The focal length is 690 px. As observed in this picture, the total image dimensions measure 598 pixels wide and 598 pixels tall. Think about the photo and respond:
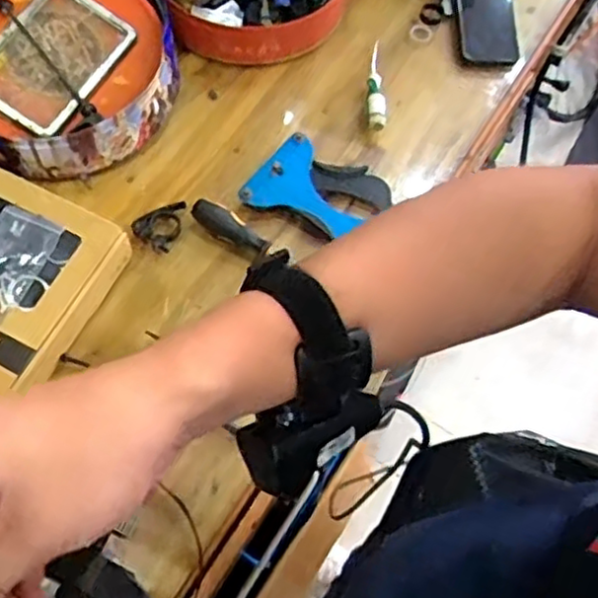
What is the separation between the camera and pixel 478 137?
0.931 meters

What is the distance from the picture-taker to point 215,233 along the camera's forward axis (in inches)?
31.46

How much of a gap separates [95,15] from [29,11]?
0.256ft

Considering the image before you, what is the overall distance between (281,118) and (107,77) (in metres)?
0.227

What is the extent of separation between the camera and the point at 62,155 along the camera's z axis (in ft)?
2.557

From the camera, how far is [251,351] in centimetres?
27.1

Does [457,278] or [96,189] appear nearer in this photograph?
[457,278]

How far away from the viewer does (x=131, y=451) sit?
9.92 inches

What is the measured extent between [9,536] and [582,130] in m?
2.166

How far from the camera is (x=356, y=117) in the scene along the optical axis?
89.9 centimetres

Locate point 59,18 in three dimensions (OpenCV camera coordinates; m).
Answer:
(-0.291, -0.342, 0.813)

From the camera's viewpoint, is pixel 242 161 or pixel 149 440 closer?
pixel 149 440

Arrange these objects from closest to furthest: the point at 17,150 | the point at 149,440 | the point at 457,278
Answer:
the point at 149,440 < the point at 457,278 < the point at 17,150

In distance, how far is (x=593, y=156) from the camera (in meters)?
2.197

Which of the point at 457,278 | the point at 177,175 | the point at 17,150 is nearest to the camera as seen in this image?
the point at 457,278

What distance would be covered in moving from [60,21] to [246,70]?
9.59 inches

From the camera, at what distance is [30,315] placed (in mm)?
693

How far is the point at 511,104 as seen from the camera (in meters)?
0.976

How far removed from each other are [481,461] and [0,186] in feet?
1.869

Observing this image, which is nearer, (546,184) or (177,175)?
(546,184)

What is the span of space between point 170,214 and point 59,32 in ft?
0.871

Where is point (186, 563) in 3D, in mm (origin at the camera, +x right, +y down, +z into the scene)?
(-109, 256, 672)

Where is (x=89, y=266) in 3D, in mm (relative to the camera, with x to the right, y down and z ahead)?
(-226, -35, 730)
